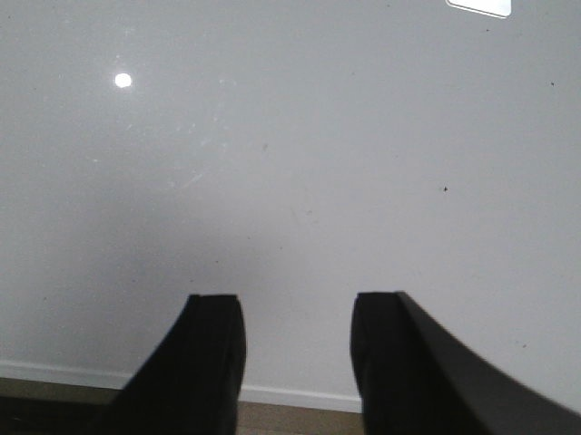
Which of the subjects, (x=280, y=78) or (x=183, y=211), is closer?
(x=183, y=211)

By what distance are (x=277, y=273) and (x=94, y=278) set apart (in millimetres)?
123

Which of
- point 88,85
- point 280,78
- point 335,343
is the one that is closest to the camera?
point 335,343

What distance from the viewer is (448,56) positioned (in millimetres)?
407

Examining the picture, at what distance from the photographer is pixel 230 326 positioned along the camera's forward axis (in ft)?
0.319

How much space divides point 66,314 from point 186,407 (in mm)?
253

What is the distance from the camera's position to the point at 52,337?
28.5 cm

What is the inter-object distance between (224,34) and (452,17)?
215 millimetres

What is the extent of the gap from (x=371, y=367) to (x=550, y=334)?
321 millimetres

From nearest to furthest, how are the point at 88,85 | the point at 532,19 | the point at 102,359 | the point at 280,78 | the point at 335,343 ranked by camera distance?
the point at 102,359, the point at 335,343, the point at 88,85, the point at 280,78, the point at 532,19

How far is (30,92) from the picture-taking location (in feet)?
1.084

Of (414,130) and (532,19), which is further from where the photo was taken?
(532,19)

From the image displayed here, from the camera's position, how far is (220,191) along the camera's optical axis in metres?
0.332

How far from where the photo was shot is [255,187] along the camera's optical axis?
338 mm

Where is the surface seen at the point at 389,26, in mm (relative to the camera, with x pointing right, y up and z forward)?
(92, 163, 406)

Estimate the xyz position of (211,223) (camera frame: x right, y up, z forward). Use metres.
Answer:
(-0.056, -0.012, 0.324)

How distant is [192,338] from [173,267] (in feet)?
0.742

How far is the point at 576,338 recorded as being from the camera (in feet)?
1.137

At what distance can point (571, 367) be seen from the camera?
33.9 centimetres

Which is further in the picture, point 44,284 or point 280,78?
point 280,78

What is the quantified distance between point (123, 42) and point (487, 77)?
31.4cm

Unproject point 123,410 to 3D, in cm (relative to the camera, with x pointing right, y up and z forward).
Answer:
(-2.7, -3.3, 7.3)

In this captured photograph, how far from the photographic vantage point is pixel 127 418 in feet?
0.235
